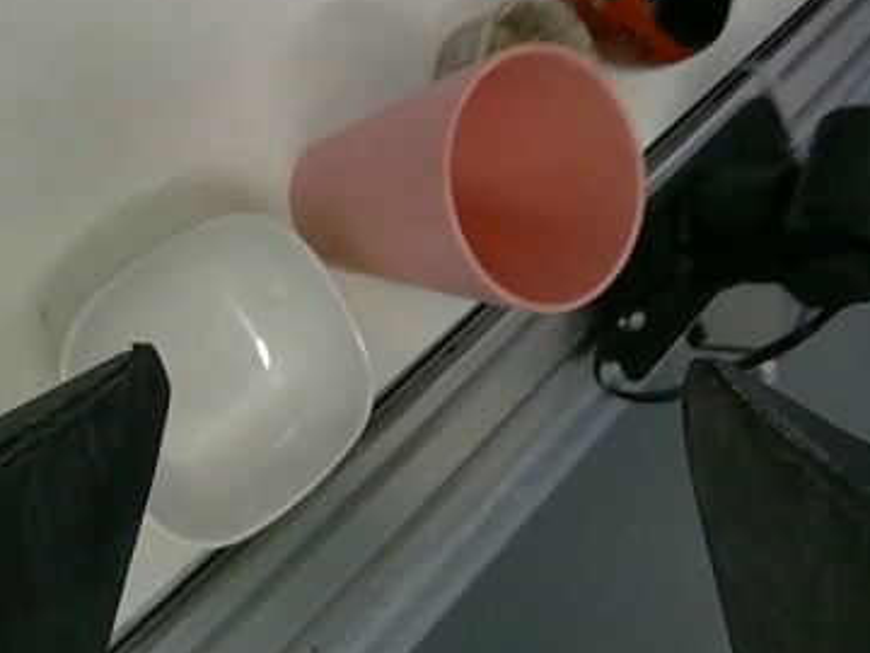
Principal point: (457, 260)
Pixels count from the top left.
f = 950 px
from the fingertips to the salmon-pink tumbler, what's the x, y, z offset in inches? axes are x right, y down, z forward.
Answer: (0.7, -1.8, 8.5)
